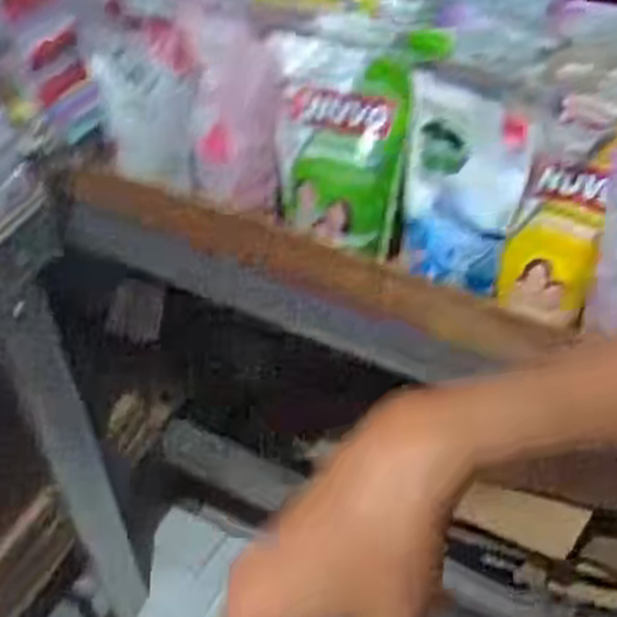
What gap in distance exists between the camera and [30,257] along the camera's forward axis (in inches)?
42.24

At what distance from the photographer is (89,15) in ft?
3.415

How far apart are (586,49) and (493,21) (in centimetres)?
10.0

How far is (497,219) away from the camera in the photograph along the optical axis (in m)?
0.846

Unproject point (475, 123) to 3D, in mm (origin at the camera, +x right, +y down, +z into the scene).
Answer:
(138, -149, 826)

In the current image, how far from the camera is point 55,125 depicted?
3.421 ft

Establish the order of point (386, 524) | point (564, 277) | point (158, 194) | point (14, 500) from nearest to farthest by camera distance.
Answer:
point (386, 524) → point (564, 277) → point (158, 194) → point (14, 500)

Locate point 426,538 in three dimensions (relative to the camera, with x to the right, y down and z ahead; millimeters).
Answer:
(45, 88, 369)

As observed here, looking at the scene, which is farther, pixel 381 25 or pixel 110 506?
pixel 110 506

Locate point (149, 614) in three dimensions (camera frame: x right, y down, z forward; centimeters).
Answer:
(-24.7, 47.7, 150.1)

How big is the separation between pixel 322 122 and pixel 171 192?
0.680ft

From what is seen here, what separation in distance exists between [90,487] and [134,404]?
0.476ft

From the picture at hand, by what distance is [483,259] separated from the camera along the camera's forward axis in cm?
86.8

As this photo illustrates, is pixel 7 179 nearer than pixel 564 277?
No

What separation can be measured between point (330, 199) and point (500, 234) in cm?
16.3

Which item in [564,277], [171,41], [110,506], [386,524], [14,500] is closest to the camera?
[386,524]

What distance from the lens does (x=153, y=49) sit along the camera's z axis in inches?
37.21

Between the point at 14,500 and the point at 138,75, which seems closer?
the point at 138,75

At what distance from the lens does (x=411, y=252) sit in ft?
2.990

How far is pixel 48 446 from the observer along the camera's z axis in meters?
1.277

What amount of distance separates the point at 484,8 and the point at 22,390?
2.227ft

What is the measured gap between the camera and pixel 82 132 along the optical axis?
3.481ft

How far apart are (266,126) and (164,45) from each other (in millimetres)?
114
